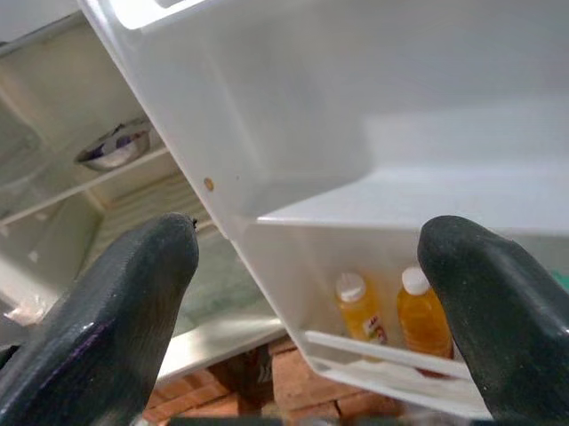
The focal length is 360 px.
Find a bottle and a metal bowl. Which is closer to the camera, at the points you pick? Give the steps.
Bottle: at (358, 303), depth: about 48.6 cm
Metal bowl: at (123, 145), depth: about 55.7 cm
Compare the depths: 48.6 < 55.7
Closer to the camera: bottle
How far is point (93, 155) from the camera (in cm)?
58.4
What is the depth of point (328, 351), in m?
0.543
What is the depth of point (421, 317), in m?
0.446
